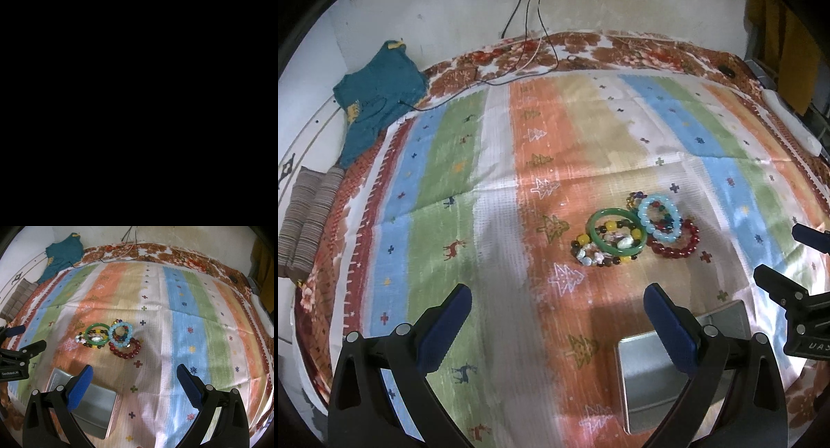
Q: How far from the camera would you say the surface at (x=522, y=266) is? I need it in cm. Round it. Don't use digits.
A: Twenty-four centimetres.
Q: I want to know how far the open grey metal tin at pixel (x=651, y=386) is from the camera. I need it in cm. Round it. Don't use digits.
A: Sixteen centimetres.
Q: Find the distance between the surface at (x=640, y=58) and the camera. I need it in cm. Round it. Don't use digits.
A: Fifty-six centimetres.
Q: How far is the open grey metal tin at pixel (x=651, y=386) to the surface at (x=518, y=142)? I need it in cm. Round it. Don't use digits.
A: Forty-one centimetres.
Q: The surface at (x=563, y=114) or the surface at (x=531, y=369): which one is farther away from the camera?
A: The surface at (x=563, y=114).
Q: The surface at (x=475, y=294) or the surface at (x=500, y=131), which one's closer?
A: The surface at (x=475, y=294).
Q: From the camera's point of view, is the surface at (x=518, y=142) more than 20 centimetres away? True or false?
A: True.
